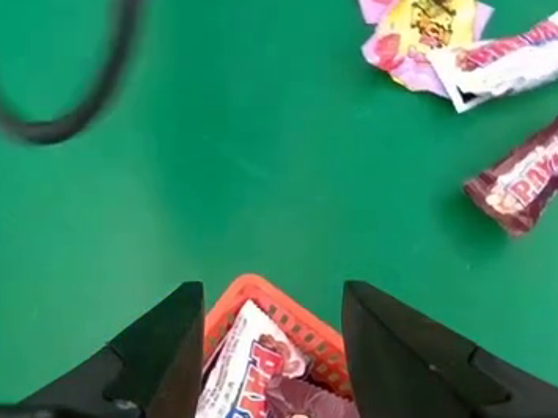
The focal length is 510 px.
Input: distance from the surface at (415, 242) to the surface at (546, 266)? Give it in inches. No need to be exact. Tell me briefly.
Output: About 3 inches.
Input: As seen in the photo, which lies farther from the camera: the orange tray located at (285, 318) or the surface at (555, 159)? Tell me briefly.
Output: The surface at (555, 159) is deeper.
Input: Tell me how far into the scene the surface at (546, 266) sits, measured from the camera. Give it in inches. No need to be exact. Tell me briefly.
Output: Close to 12 inches.
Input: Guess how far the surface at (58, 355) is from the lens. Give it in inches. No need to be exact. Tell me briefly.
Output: The camera is 11 inches from the surface at (58, 355).
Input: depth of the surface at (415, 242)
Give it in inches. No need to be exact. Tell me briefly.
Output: It's roughly 12 inches from the lens.
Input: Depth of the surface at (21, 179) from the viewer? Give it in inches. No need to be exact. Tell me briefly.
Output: I'd estimate 12 inches.
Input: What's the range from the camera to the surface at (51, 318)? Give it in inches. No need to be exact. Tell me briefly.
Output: Somewhere near 11 inches.
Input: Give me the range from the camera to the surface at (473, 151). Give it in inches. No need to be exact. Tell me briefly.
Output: 13 inches.
